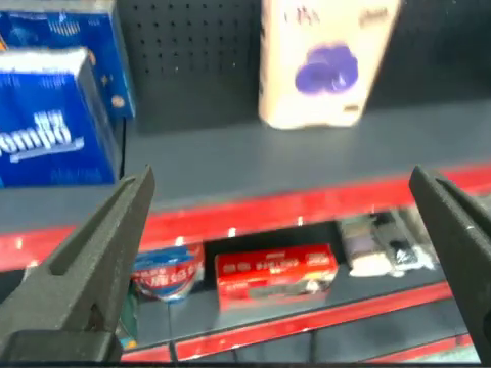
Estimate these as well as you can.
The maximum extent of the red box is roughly 23.6 cm.
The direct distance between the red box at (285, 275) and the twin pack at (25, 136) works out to 47.8 cm.
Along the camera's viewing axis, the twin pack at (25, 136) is 32.5 cm out.
